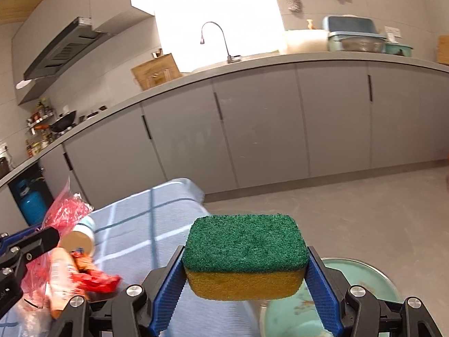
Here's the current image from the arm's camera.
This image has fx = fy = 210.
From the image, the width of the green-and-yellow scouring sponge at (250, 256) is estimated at 64 mm.
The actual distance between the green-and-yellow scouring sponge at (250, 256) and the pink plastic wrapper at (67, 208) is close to 160 mm.
